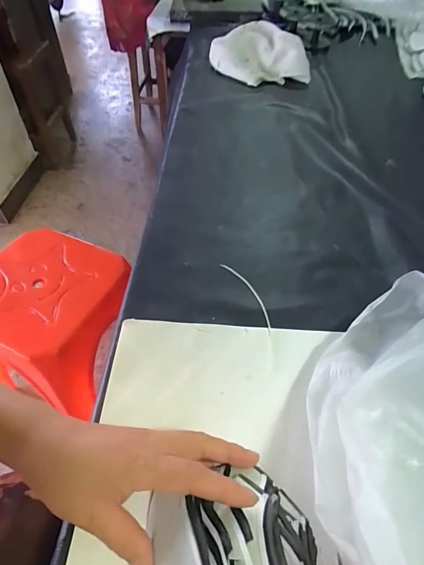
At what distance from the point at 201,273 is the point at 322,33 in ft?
2.98

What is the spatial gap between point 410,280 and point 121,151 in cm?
198.7

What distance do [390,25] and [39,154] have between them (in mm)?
1668

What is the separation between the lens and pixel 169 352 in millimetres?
385

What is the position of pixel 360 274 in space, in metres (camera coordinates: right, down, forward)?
(0.190, -0.011, 0.458)

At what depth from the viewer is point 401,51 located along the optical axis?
36.83 inches

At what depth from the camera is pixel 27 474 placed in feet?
0.81

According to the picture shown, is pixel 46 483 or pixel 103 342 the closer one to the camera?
pixel 46 483

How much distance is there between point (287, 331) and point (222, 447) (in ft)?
0.54

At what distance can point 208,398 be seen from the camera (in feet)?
1.16

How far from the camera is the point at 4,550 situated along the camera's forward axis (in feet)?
1.20

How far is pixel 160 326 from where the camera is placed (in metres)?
0.41

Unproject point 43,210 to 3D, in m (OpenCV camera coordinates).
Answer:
(-0.824, -0.350, 1.742)

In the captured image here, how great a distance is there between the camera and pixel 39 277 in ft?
2.53

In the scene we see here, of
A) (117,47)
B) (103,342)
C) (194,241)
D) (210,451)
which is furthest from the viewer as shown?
(117,47)

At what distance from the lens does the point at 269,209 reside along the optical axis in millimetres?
560

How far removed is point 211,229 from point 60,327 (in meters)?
0.37

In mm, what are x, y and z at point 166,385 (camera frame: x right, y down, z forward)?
(-46, 105, 362)

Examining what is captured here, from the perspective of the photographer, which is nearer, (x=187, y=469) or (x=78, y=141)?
(x=187, y=469)

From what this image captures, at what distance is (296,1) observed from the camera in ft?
3.07

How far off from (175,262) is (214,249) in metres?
0.06

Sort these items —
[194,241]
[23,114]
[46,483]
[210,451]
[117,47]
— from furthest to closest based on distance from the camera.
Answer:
[117,47]
[23,114]
[194,241]
[210,451]
[46,483]

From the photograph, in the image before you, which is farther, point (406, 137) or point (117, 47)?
point (117, 47)
